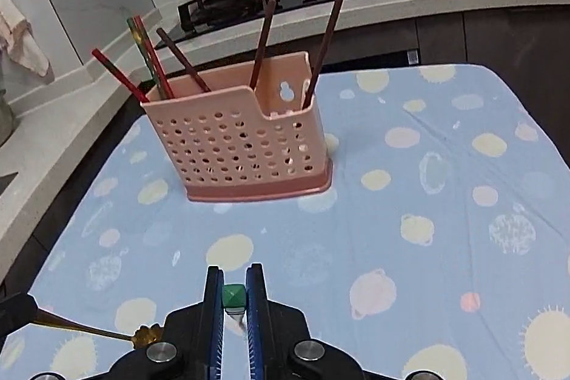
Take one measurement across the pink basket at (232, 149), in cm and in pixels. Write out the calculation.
True span ≈ 15.9 cm
Edges: (223, 67), (250, 200)
Apparent span = √((250 − 223)² + (200 − 67)²) = 136 px
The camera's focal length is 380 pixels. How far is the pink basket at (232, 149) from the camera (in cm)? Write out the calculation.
Depth = focal length × true span / apparent span = 380 × 15.9 / 136 = 44.4 cm
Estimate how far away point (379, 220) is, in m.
0.356
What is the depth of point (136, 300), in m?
0.380
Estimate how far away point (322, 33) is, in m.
0.756
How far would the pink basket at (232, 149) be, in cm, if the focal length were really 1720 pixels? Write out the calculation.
Depth = focal length × true span / apparent span = 1720 × 15.9 / 136 = 201.1 cm
